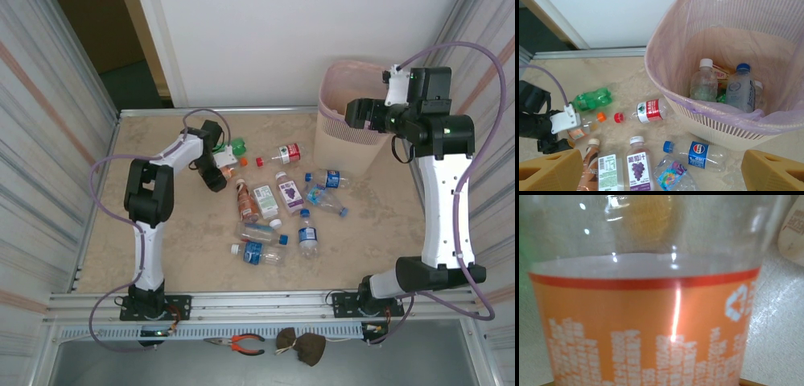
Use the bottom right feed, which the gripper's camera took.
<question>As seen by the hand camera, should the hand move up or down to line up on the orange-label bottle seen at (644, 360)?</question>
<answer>up</answer>
